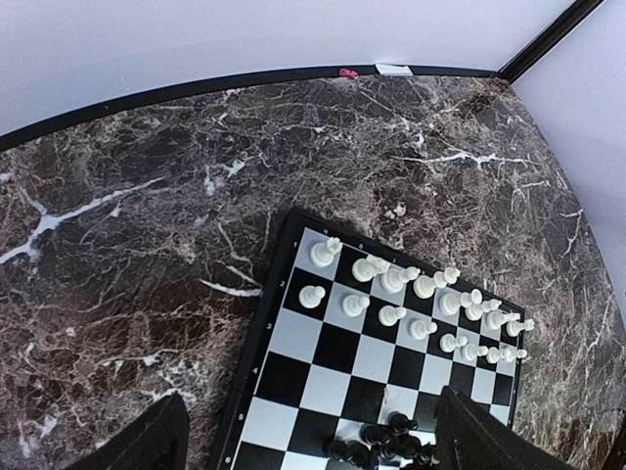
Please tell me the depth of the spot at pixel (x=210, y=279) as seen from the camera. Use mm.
about 236 mm

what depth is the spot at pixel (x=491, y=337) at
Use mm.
about 281 mm

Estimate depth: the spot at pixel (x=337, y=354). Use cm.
about 23.0 cm

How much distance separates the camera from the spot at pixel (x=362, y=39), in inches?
about 14.0 in

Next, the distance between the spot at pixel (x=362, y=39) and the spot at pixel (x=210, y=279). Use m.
about 0.324 m

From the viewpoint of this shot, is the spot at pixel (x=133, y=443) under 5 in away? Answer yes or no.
yes

